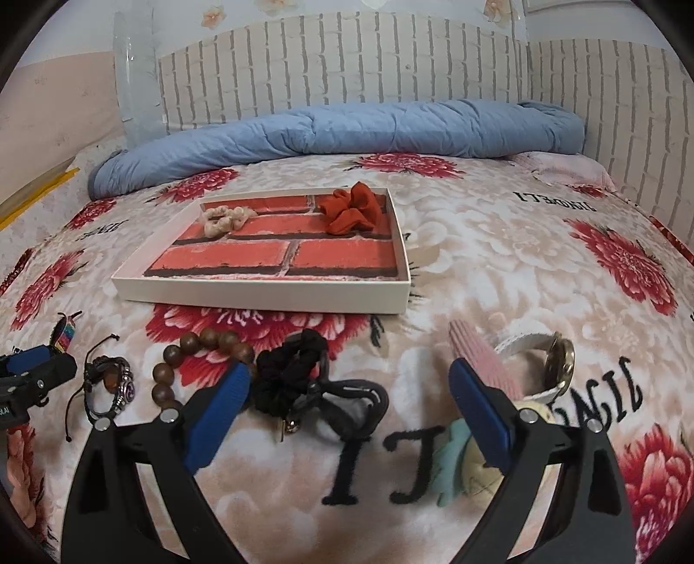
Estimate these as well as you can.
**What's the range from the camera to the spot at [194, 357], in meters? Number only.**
0.194

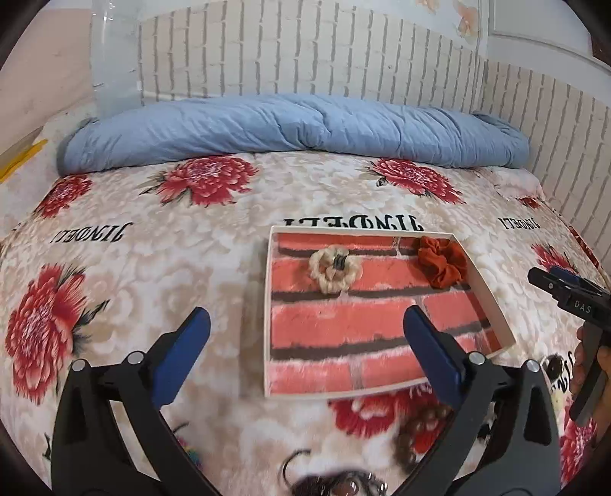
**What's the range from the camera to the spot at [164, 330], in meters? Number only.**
0.236

